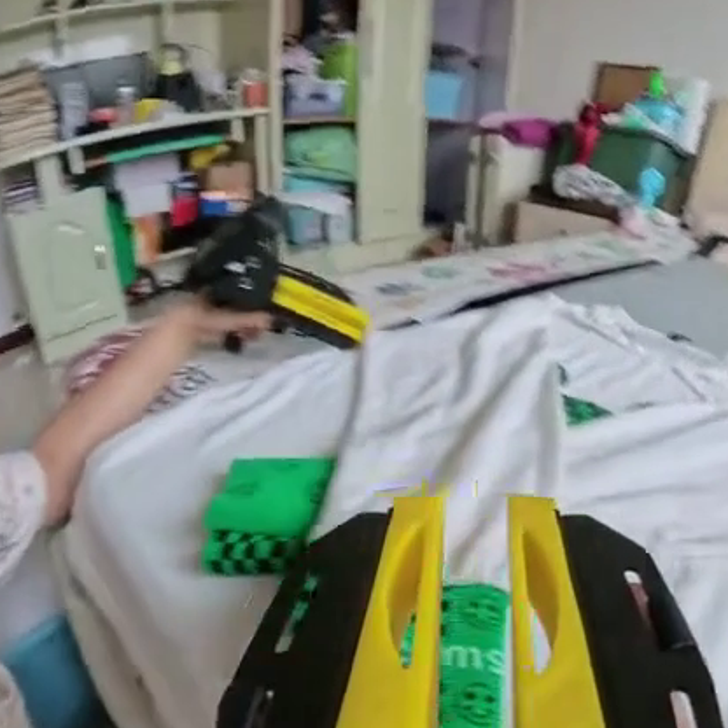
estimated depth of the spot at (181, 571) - 37.9 cm
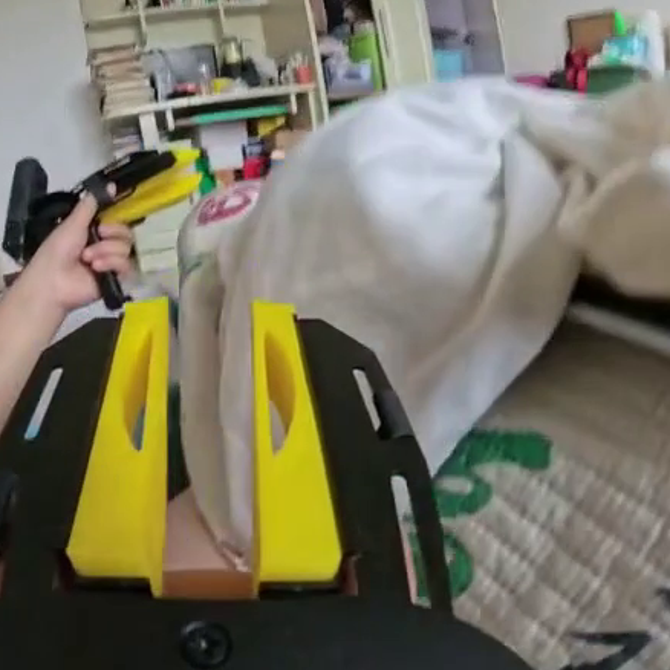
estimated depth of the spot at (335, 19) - 287.1 cm
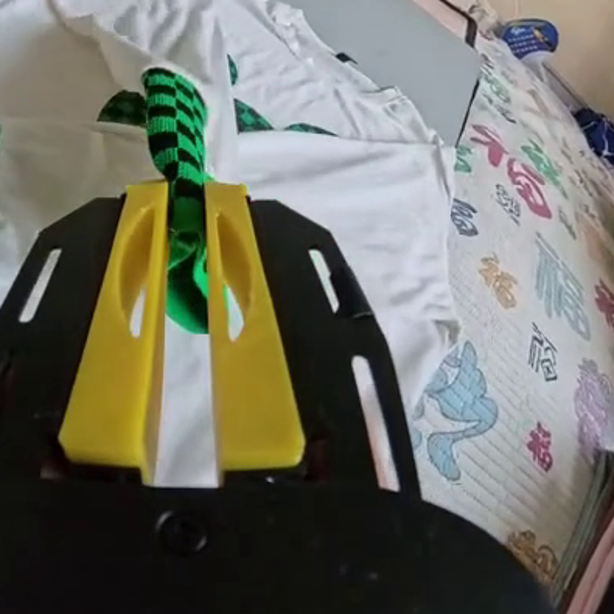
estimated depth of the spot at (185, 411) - 30.7 cm
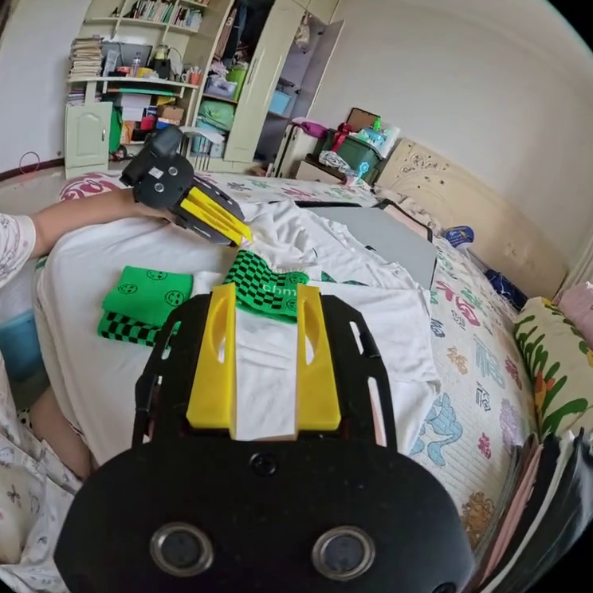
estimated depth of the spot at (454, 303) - 82.4 cm
